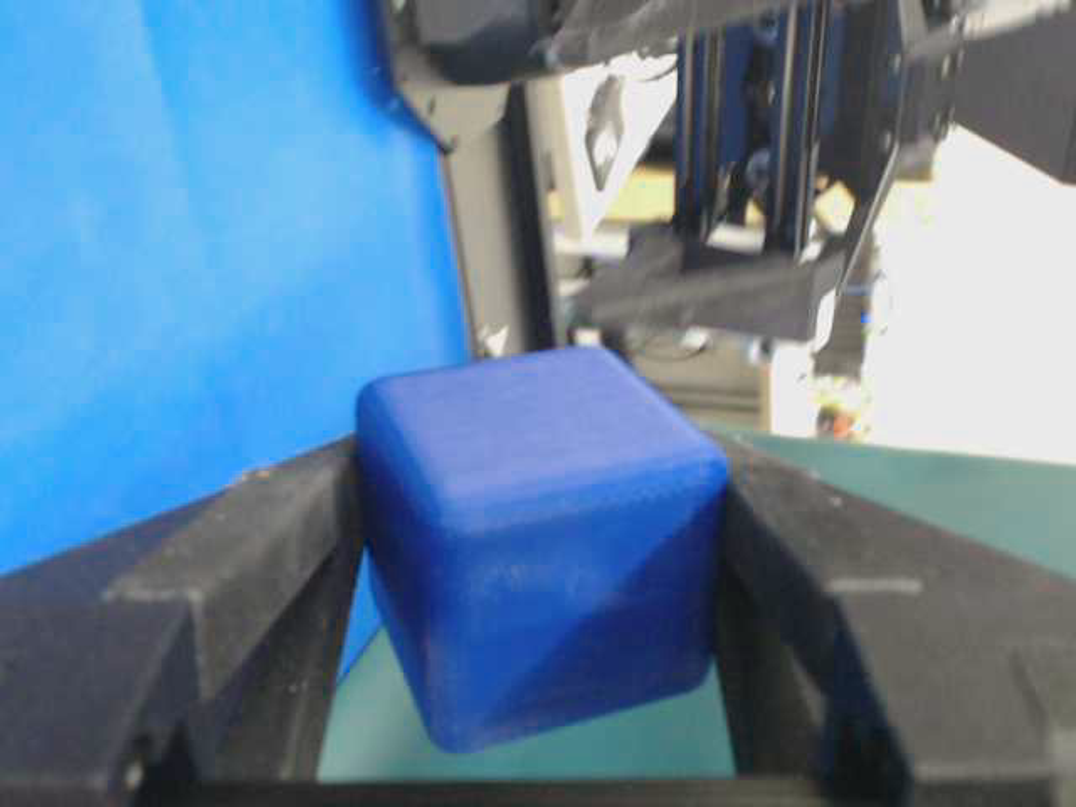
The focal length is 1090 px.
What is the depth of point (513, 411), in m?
0.141
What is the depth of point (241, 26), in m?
0.510
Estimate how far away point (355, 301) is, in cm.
62.8
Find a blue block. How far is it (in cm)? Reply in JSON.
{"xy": [543, 495], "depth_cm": 12.4}
